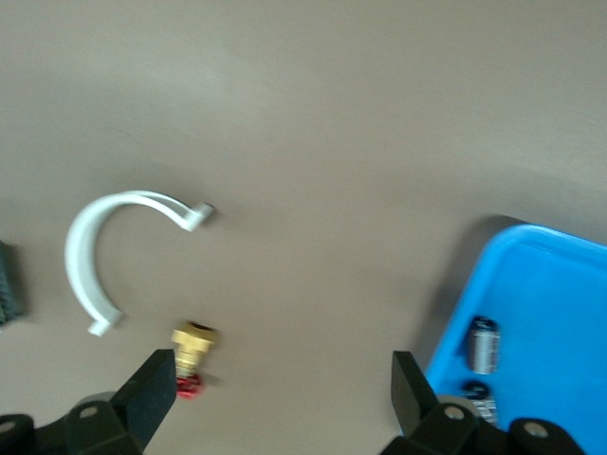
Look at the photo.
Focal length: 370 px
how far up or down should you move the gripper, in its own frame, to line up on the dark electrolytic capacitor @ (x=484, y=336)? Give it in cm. down: 4.8 cm
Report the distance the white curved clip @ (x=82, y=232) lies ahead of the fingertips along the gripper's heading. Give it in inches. 8.8 in
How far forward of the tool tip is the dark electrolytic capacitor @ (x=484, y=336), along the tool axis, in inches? 6.6 in
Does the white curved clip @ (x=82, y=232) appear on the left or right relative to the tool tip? left
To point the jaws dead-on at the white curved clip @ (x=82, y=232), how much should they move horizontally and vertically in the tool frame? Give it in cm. left: 22.4 cm, up: 4.2 cm
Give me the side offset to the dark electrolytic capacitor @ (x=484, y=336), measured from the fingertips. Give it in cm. right: 17.3 cm
